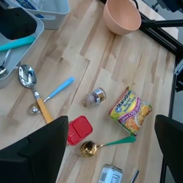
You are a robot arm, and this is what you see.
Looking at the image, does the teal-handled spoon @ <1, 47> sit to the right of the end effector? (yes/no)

No

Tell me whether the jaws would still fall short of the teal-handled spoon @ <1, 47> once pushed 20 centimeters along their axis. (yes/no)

Yes

